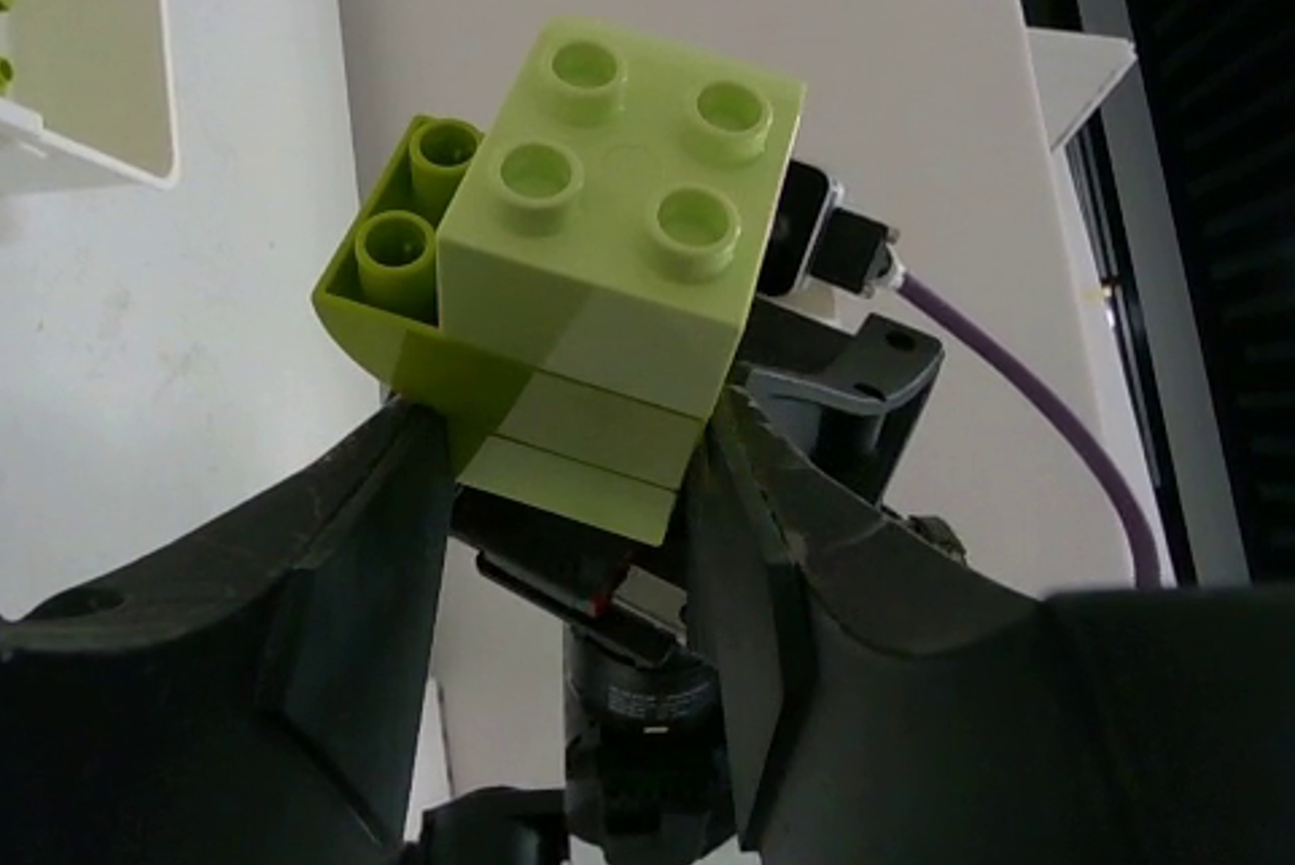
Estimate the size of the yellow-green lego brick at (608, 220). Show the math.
Actual span ~ 4.0 cm
Opposite edges: (560, 376), (665, 42)
Span in the image = sqrt((665 - 560)**2 + (376 - 42)**2) = 350 px
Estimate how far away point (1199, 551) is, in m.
3.523
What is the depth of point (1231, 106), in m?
3.417
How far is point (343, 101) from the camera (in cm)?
80.4
